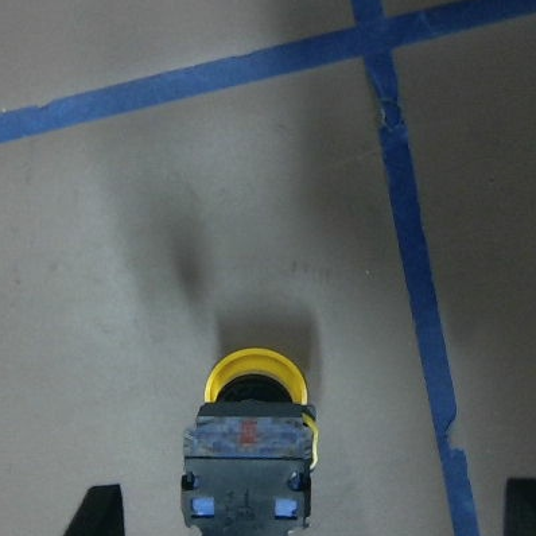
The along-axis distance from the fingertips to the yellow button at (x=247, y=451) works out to 0.014 m.
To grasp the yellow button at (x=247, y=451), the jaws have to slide left.
